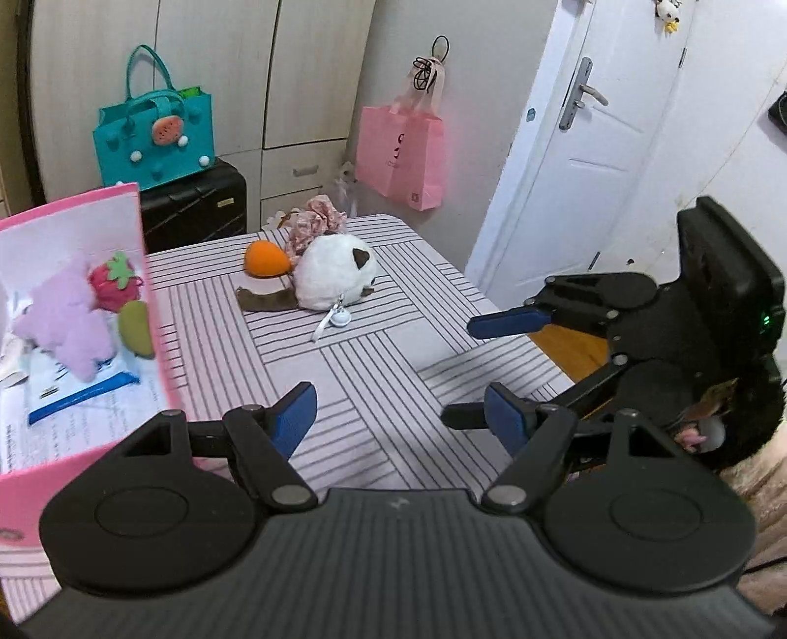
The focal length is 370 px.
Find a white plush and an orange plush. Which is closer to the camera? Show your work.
White plush: at (326, 271), depth ≈ 33.6 cm
Orange plush: at (266, 260), depth ≈ 37.5 cm
Comparison: 33.6 < 37.5
Closer to the camera: white plush
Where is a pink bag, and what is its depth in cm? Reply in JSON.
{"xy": [400, 158], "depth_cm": 99.4}
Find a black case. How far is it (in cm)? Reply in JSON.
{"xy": [200, 207], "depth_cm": 79.0}
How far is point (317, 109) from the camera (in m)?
1.085
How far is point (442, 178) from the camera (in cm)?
97.6
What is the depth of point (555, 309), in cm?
22.5
